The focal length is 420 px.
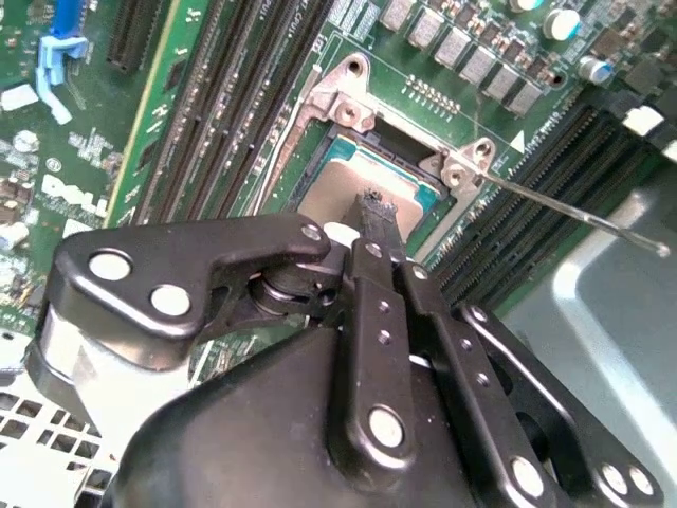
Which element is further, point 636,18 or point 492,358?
point 636,18

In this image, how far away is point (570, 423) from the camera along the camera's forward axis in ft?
0.30

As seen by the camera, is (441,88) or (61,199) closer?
(441,88)

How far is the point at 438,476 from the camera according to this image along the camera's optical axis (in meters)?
0.07

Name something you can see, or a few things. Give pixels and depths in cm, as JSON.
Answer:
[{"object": "small grey square chip", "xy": [344, 180], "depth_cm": 15.3}, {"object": "thin metal lever rod", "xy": [570, 211], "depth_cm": 11.4}]

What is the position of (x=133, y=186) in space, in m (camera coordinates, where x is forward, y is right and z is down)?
(0.144, -0.071, -0.022)

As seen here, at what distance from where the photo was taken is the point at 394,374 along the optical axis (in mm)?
73

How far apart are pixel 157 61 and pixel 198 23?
0.03 meters

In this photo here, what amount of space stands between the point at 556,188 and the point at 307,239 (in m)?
0.11

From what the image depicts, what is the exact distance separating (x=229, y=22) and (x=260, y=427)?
0.401 feet

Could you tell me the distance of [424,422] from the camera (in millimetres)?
77

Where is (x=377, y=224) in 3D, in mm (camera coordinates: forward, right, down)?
(145, 14, -9)

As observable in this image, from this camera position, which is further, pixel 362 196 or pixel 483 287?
pixel 483 287

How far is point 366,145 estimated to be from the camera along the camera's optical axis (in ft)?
0.49

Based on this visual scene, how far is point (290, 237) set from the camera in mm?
105

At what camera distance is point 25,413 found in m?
0.24

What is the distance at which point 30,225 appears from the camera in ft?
0.57

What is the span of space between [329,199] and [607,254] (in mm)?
117
